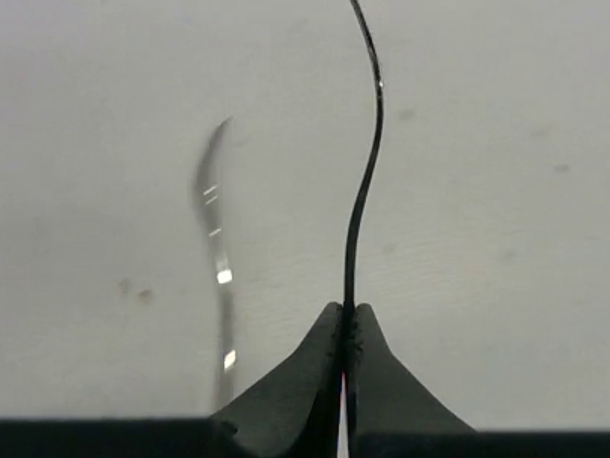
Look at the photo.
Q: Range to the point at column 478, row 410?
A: 12.4 inches
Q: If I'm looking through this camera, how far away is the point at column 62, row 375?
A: 11.5 inches
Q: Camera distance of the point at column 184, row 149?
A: 12.5 inches
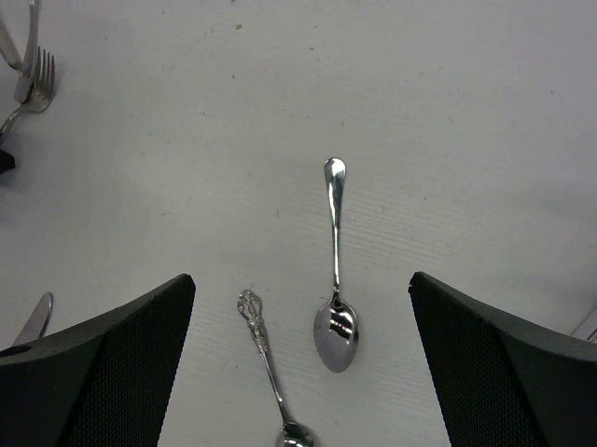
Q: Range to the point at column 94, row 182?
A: 13.0 inches
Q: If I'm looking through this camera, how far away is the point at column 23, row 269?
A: 13.1 inches
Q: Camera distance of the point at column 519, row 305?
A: 11.1 inches
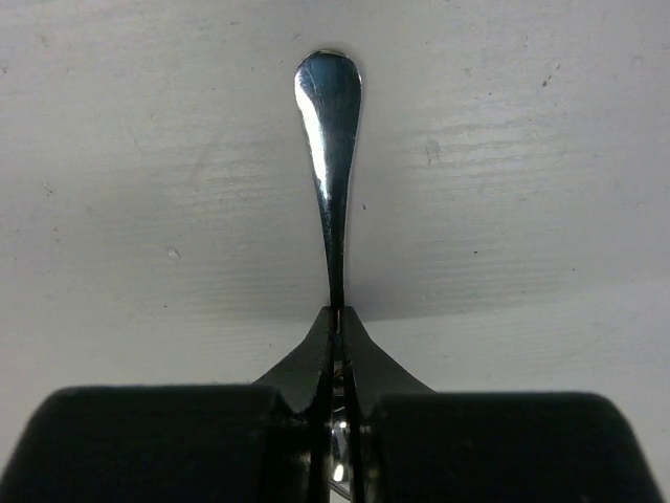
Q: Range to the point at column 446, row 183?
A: 4.8 inches
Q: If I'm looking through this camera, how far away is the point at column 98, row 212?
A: 5.0 inches
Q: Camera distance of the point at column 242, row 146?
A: 4.6 inches
